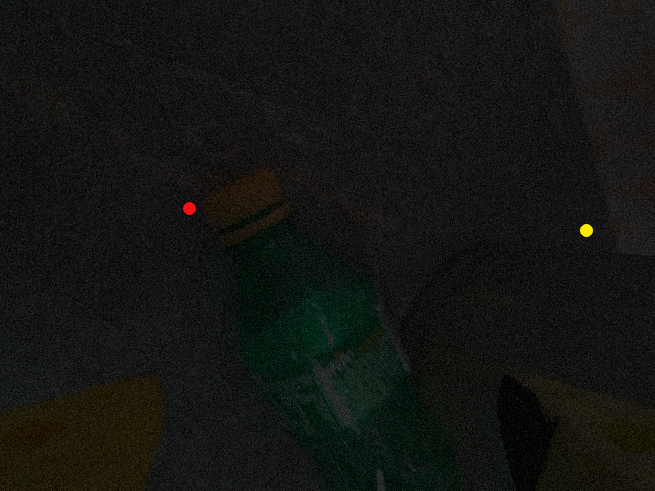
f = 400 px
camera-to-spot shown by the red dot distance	15.6 centimetres
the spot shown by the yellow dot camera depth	41.0 centimetres
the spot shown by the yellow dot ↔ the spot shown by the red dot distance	41.2 centimetres
